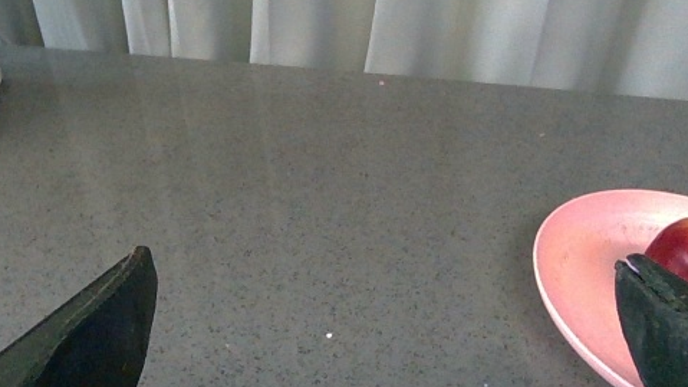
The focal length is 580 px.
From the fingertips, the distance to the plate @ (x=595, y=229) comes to 42cm.
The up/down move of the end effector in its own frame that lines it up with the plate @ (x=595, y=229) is 22cm down.
